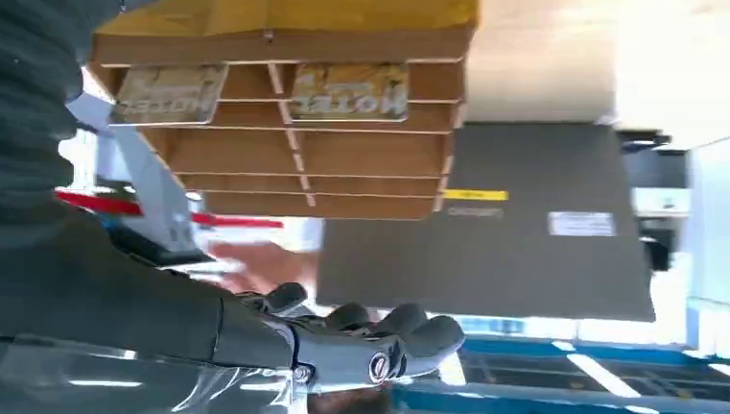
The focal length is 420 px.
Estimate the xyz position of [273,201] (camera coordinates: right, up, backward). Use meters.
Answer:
(-0.068, 0.004, -0.307)

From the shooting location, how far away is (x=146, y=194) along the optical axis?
1595 millimetres

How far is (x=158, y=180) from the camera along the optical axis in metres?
1.57

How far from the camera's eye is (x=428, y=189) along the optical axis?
280 mm

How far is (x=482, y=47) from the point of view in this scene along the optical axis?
342 millimetres

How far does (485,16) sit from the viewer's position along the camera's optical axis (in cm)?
29.7

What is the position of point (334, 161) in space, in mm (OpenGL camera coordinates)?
(-20, 29, -266)

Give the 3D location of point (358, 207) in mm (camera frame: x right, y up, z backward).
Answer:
(-5, -1, -307)

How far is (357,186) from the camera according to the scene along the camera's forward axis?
0.29m

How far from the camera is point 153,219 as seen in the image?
1624mm

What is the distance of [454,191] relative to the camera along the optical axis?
50.6 centimetres

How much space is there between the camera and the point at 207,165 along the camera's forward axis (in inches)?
10.69
